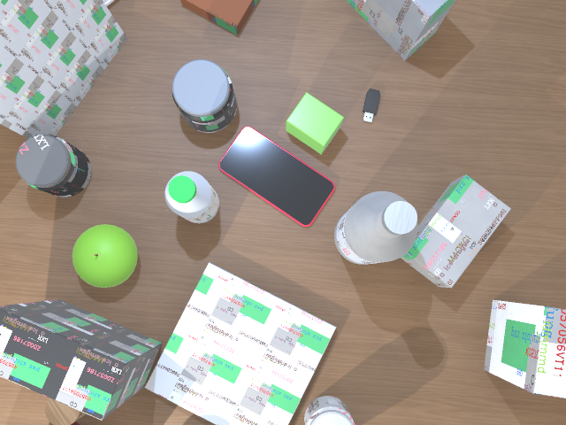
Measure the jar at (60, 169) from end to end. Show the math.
True size: about 10.0 cm
Opposite edges: (18, 148), (86, 182)
Size in the image = sqrt((86 - 18)^2 + (182 - 148)^2) = 76 px
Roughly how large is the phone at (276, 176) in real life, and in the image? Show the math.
True size: about 14.9 cm
Opposite edges: (230, 145), (322, 206)
Size in the image = sqrt((322 - 230)^2 + (206 - 145)^2) = 110 px
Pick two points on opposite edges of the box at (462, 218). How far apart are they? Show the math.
True size: about 13.0 cm
Opposite edges: (422, 273), (485, 189)
Size in the image = sqrt((485 - 422)^2 + (273 - 189)^2) = 105 px
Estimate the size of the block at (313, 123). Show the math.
True size: about 6.1 cm
Opposite edges: (294, 110), (334, 137)
Size in the image = sqrt((334 - 294)^2 + (137 - 110)^2) = 48 px
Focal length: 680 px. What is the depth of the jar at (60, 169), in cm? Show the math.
Distance from the camera = focal length * true size / size in the image = 680 * 10.0 / 76 = 89.5 cm
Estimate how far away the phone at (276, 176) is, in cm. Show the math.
Distance from the camera = focal length * true size / size in the image = 680 * 14.9 / 110 = 92.1 cm
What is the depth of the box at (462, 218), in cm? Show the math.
Distance from the camera = focal length * true size / size in the image = 680 * 13.0 / 105 = 84.2 cm
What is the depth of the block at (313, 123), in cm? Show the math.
Distance from the camera = focal length * true size / size in the image = 680 * 6.1 / 48 = 86.4 cm
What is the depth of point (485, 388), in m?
0.89
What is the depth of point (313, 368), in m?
0.87
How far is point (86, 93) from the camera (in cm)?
92.6
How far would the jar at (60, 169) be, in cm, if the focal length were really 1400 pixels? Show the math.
Distance from the camera = focal length * true size / size in the image = 1400 * 10.0 / 76 = 184.2 cm
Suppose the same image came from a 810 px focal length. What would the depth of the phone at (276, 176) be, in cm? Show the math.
Distance from the camera = focal length * true size / size in the image = 810 * 14.9 / 110 = 109.7 cm
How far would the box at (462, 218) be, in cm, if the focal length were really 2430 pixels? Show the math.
Distance from the camera = focal length * true size / size in the image = 2430 * 13.0 / 105 = 300.9 cm
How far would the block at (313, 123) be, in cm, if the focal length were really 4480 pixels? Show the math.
Distance from the camera = focal length * true size / size in the image = 4480 * 6.1 / 48 = 569.3 cm
